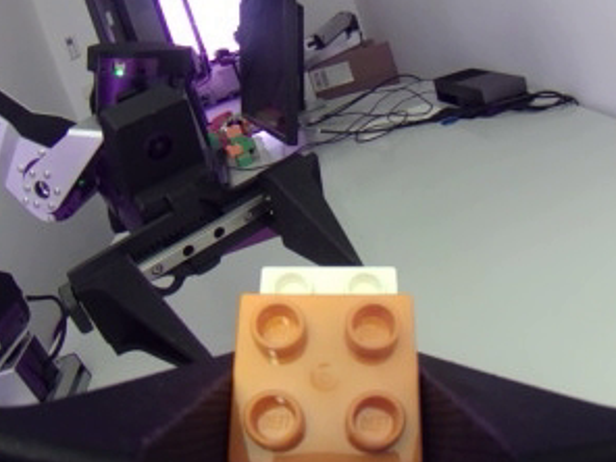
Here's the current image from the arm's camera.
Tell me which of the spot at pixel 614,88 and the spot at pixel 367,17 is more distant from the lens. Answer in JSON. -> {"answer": "spot at pixel 367,17"}
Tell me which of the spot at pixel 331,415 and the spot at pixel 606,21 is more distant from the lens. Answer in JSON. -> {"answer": "spot at pixel 606,21"}
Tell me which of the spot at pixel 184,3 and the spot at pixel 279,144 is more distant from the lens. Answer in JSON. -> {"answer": "spot at pixel 184,3"}
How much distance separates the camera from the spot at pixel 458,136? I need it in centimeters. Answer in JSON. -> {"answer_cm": 84.7}
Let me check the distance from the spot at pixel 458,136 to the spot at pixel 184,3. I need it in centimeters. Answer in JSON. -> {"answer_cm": 389.2}
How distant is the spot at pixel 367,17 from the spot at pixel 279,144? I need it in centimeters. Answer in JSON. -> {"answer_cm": 156.4}
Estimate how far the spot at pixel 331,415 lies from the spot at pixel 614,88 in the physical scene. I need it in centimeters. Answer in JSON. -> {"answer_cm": 85.0}
